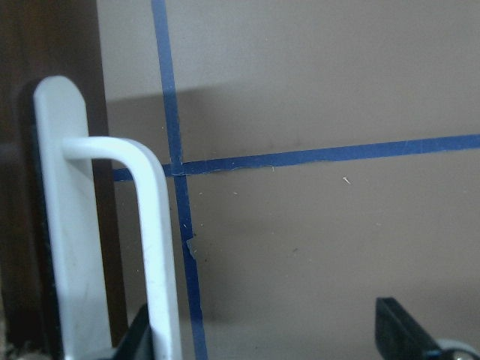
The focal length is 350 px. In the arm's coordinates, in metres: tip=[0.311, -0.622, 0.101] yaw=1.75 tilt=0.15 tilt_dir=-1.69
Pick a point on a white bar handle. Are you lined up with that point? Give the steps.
White bar handle: at (158, 247)
Where the gripper would land: (277, 251)
Gap right in the image ≈ -0.035 m
Gap up in the image ≈ 0.037 m
Image right, in the arm's axes = (cos(yaw), sin(yaw)) = (cos(1.75), sin(1.75)) = (-0.178, 0.984)
Image up, in the arm's axes = (-sin(yaw), cos(yaw)) = (-0.984, -0.178)
Move = gap right × image right + gap up × image up = -0.035 × (-0.178, 0.984) + 0.037 × (-0.984, -0.178) = (-0.030, -0.041) m
New position = tip + move = (0.311, -0.622) + (-0.030, -0.041) = (0.281, -0.663) m
Length of the move = √((-0.030)² + (-0.041)²) = 0.051 m
Lined up (within 0.02 m)? 0.051 ≥ 0.02, so no
